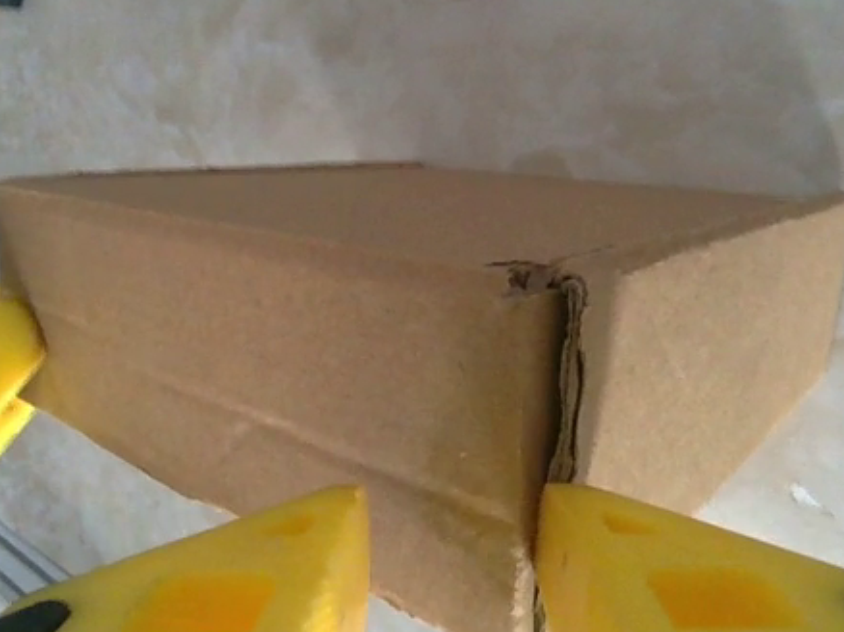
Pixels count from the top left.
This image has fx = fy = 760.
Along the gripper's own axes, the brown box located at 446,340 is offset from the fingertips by 0 cm to the left, 2 cm up and 1 cm forward.
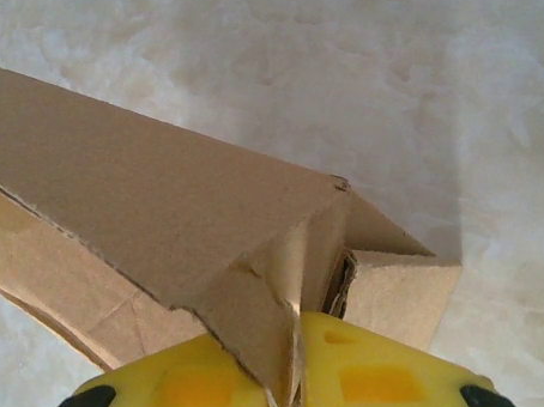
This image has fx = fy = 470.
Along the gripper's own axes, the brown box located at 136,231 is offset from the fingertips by 2 cm to the left, 3 cm up and 1 cm back.
